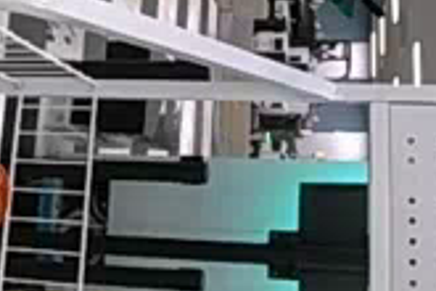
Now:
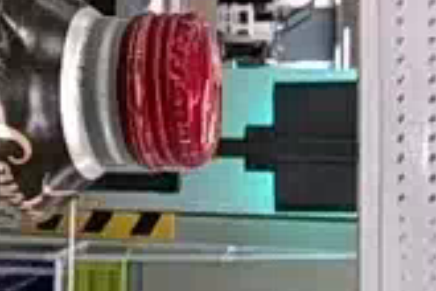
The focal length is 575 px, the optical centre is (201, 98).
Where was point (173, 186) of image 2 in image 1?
[195, 286]
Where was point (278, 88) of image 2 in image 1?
[305, 189]
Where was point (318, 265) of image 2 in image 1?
out of view
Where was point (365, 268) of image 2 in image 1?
out of view
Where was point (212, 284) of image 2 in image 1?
out of view
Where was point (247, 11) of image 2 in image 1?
hidden
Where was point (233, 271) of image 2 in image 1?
out of view
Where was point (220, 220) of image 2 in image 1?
out of view
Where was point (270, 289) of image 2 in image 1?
out of view
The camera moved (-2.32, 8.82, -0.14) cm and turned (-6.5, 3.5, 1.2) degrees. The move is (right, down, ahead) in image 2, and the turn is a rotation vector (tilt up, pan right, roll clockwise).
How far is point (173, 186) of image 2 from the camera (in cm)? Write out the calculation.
Match in image 1: (195, 286)
Lens distortion: small
Without the rotation = (195, 286) rotated by (6.5, -3.5, -1.2) degrees = (164, 217)
Disparity in y = 217 − 186 = 31 px
Pixels from centre = 217 − 98 = 119 px
Depth = (focal length × move down − pixels from centre × move ahead) ÷ disparity = (575 × 8.82 − 119 × (-0.14)) ÷ 31 = (5071.5 − (-16.66)) ÷ 31 = 5088.16 ÷ 31 = 164.1 cm
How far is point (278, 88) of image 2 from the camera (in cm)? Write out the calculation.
Match in image 1: (305, 189)
Lens distortion: small
Without the rotation = (305, 189) rotated by (6.5, -3.5, -1.2) degrees = (269, 121)
Disparity in y = 121 − 88 = 33 px
Pixels from centre = 121 − 98 = 23 px
Depth = (focal length × move down − pixels from centre × move ahead) ÷ disparity = (575 × 8.82 − 23 × (-0.14)) ÷ 33 = (5071.5 − (-3.22)) ÷ 33 = 5074.72 ÷ 33 = 153.8 cm
